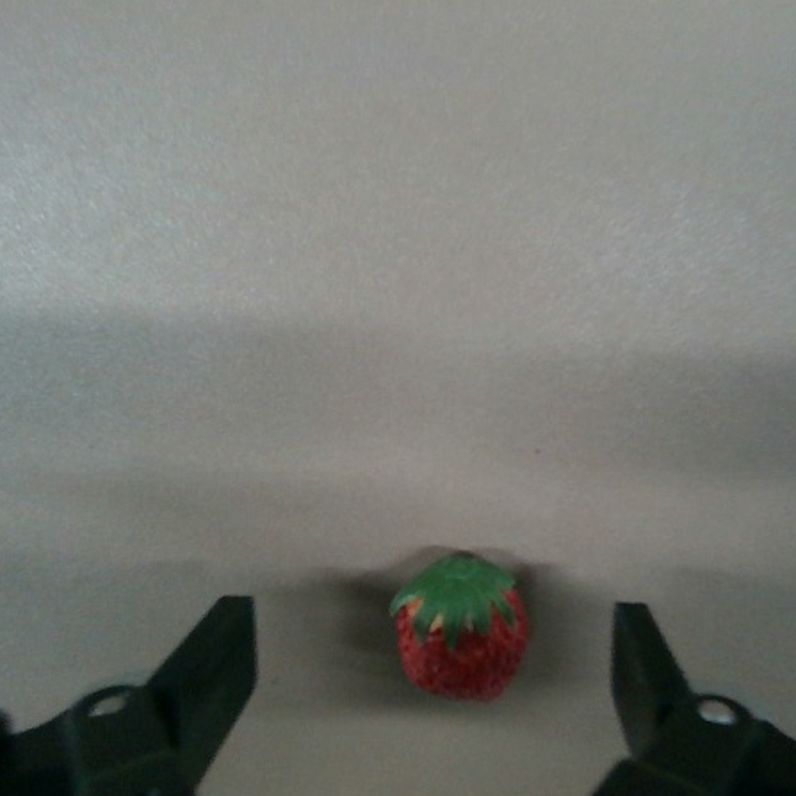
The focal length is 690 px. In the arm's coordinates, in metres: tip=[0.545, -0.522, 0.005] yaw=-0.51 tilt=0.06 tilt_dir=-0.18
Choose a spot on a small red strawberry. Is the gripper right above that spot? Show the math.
Small red strawberry: at (462, 618)
Going straight down, the gripper lands at: (434, 647)
Offset right in the image ≈ 0.007 m
Offset up in the image ≈ 0.011 m
Image right, in the arm's axes = (cos(yaw), sin(yaw)) = (cos(-0.51), sin(-0.51)) = (0.873, -0.488)
Image up, in the arm's axes = (-sin(yaw), cos(yaw)) = (0.488, 0.873)
Move = offset right × image right + offset up × image up = 0.007 × (0.873, -0.488) + 0.011 × (0.488, 0.873) = (0.011, 0.006) m
New position = tip + move = (0.545, -0.522) + (0.011, 0.006) = (0.556, -0.516) m
Length of the move = √(0.011² + 0.006²) = 0.013 m
Lined up (within 0.02 m)? 0.013 < 0.02, so yes
